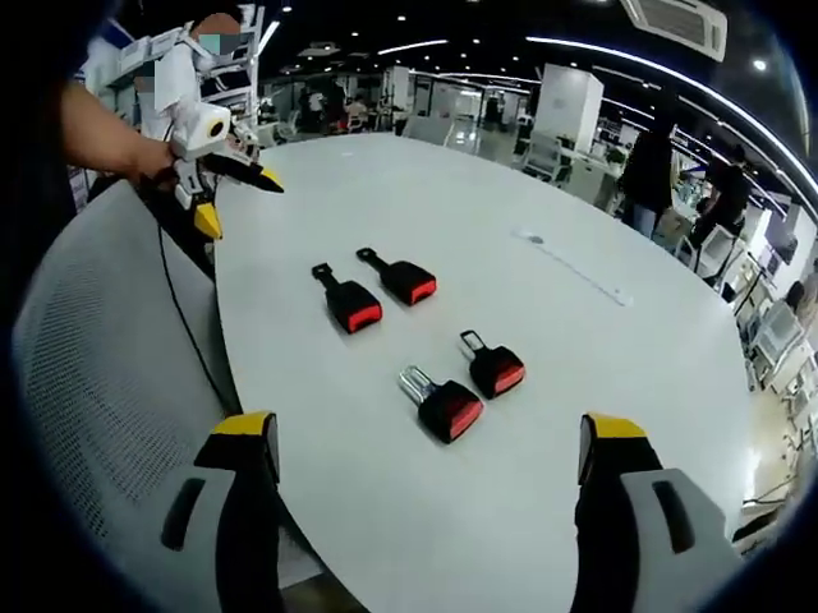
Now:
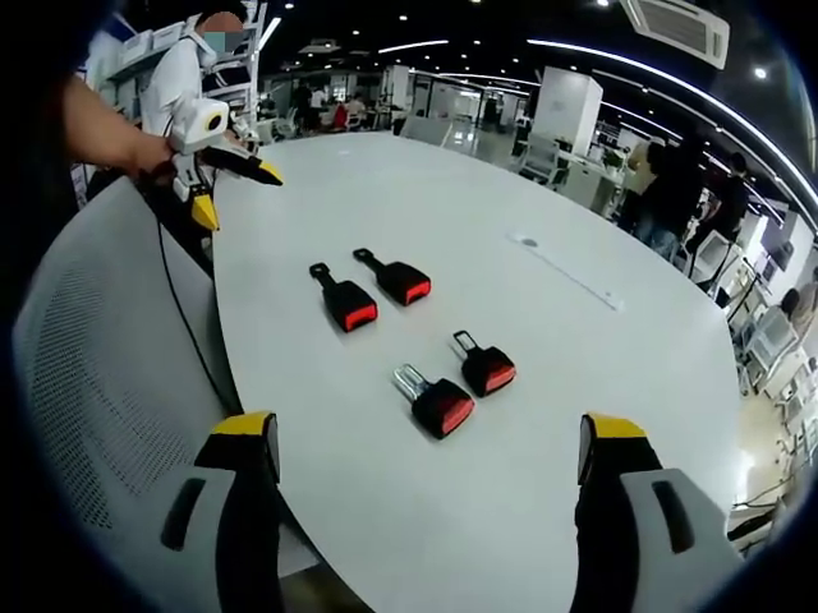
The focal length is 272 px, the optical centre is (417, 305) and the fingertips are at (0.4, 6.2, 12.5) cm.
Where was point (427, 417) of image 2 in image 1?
[435, 420]
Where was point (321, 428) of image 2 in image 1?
[324, 431]
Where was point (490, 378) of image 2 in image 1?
[499, 379]
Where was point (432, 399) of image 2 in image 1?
[440, 401]
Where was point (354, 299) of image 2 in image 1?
[358, 300]
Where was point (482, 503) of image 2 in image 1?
[491, 508]
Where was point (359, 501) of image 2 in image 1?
[364, 507]
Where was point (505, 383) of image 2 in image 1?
[514, 384]
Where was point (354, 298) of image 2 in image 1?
[358, 298]
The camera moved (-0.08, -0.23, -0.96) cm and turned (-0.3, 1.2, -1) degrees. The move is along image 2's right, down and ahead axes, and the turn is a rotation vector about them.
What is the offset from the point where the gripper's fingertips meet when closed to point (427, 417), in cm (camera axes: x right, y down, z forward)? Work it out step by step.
Same point in image 1: (435, 420)
Lens distortion: small
With the camera's turn undone = (435, 420) rotated by (0.3, -1.2, 1) degrees = (427, 418)
Shift in y = 418 - 417 = 1 px, too small to triangulate
Depth by eye ~ 25.3 cm
Right of the camera ~ 1.0 cm
Down from the camera ~ 11.0 cm
Offset = (right, down, depth) - fingertips = (1.0, 11.0, 25.3) - (0.4, 6.2, 12.5) = (0.6, 4.8, 12.8) cm
Is that point where the fingertips would close? no
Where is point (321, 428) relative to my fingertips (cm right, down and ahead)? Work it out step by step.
Same point in image 1: (324, 431)
Lens distortion: too large to triangulate
Depth by eye ~ 24.4 cm
Right of the camera ~ -9.8 cm
Down from the camera ~ 12.5 cm
Offset = (right, down, depth) - fingertips = (-9.8, 12.5, 24.4) - (0.4, 6.2, 12.5) = (-10.2, 6.3, 11.9) cm
Is that point where the fingertips would close? no
